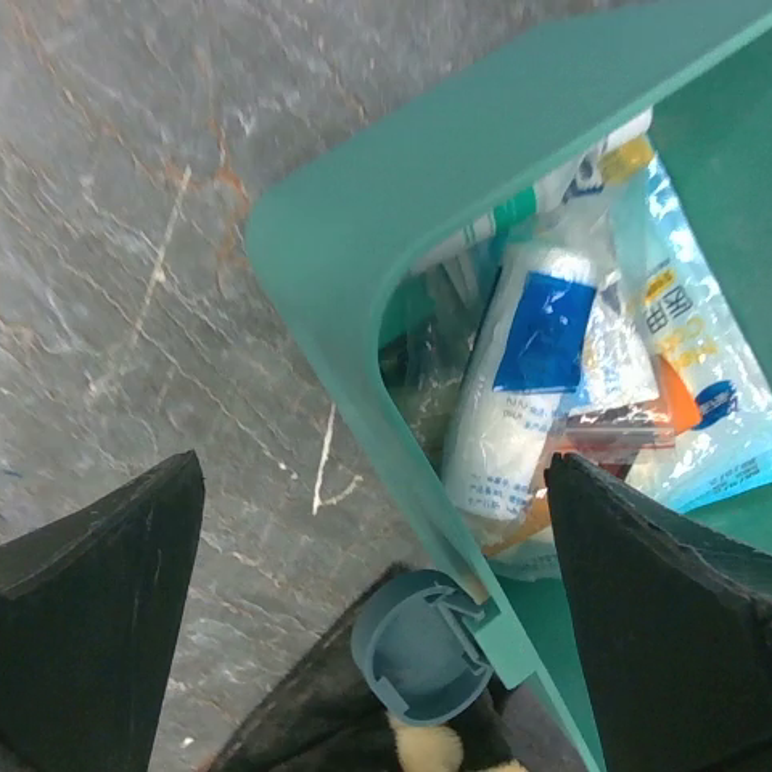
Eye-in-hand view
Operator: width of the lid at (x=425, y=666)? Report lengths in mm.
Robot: About 36 mm
